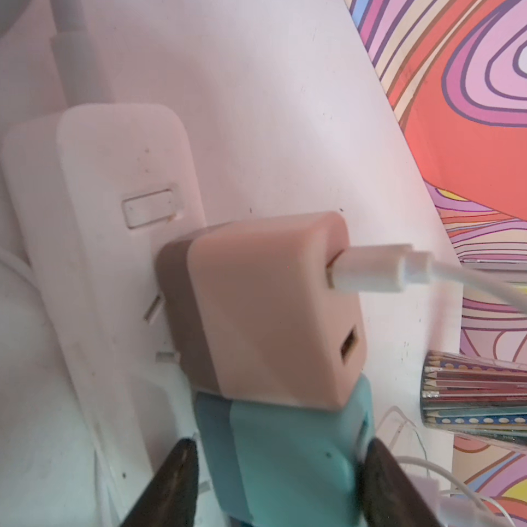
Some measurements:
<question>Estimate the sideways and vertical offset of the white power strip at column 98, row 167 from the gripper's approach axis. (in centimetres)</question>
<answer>It's 4.1 centimetres left and 6.6 centimetres up in the gripper's frame.</answer>
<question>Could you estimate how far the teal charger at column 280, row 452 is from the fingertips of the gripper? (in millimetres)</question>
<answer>2 millimetres from the fingertips.</answer>
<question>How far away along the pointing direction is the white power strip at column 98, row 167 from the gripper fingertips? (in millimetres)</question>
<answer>About 22 millimetres.</answer>
